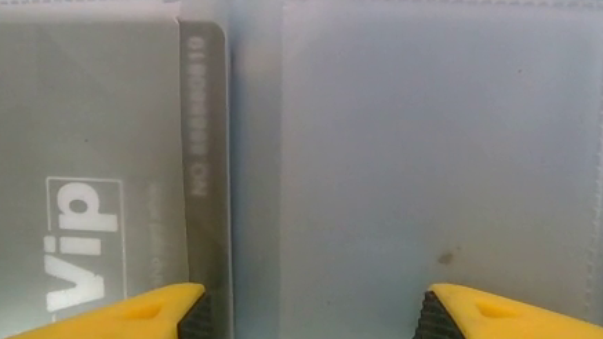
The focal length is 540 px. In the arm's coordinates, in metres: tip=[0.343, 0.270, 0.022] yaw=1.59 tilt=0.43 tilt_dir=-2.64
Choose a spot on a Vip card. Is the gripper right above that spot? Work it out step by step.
Vip card: at (53, 193)
Going straight down, the gripper lands at: (320, 307)
Error right in the picture ≈ -0.050 m
Error up in the picture ≈ 0.019 m
Picture right, in the arm's axes = (cos(yaw), sin(yaw)) = (cos(1.59), sin(1.59)) = (-0.019, 1.000)
Picture up, in the arm's axes = (-sin(yaw), cos(yaw)) = (-1.000, -0.019)
Move = error right · picture right + error up · picture up = -0.050 · (-0.019, 1.000) + 0.019 · (-1.000, -0.019) = (-0.018, -0.050) m
Target = tip + move = (0.343, 0.270) + (-0.018, -0.050) = (0.325, 0.220) m
Length of the move = √((-0.018)² + (-0.050)²) = 0.053 m
Lined up (within 0.02 m)? 0.053 ≥ 0.02, so no
